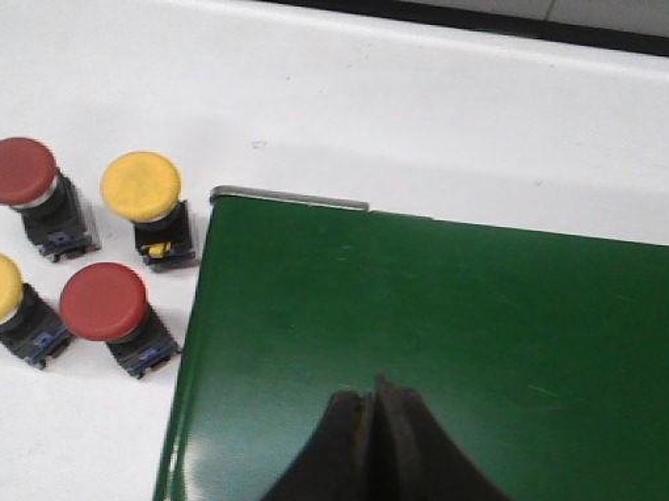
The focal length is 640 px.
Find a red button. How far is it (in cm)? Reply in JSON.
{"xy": [102, 298], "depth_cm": 29.3}
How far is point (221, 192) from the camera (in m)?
0.321
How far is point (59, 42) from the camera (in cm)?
43.3
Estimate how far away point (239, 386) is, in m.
0.288
